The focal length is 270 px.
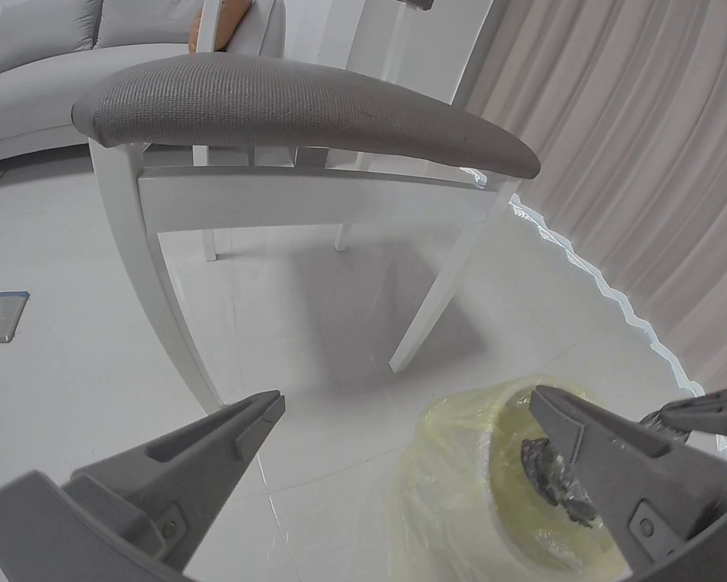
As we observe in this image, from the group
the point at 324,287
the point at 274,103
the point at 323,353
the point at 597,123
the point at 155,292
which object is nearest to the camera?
the point at 274,103

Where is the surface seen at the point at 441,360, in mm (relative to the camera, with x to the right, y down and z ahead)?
(167, 154, 571)

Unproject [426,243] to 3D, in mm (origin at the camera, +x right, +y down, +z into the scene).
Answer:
(210, -159, 878)

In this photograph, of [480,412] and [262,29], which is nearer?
[480,412]

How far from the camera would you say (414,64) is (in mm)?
1410

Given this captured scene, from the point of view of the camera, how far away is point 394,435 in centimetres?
44.2

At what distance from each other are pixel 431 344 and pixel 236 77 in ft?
1.922

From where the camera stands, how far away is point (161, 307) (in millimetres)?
203

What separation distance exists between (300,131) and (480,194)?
196mm

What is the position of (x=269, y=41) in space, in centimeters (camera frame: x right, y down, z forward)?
(-32.3, -76.1, 61.9)

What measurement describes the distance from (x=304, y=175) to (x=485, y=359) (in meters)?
0.587

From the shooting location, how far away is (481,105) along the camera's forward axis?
4.836 ft

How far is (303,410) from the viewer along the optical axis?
1.450ft

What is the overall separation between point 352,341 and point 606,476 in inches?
20.61

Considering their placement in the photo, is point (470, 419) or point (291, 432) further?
point (291, 432)

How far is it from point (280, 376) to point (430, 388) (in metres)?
0.287

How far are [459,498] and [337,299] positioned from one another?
18.89 inches

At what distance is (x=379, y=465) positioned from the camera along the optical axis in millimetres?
403

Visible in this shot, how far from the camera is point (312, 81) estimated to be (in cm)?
13.2

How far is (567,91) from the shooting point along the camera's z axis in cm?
96.0

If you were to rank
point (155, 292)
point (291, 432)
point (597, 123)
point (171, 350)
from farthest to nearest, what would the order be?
point (597, 123), point (291, 432), point (171, 350), point (155, 292)

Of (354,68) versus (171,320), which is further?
(354,68)

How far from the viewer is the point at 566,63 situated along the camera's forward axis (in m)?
0.878
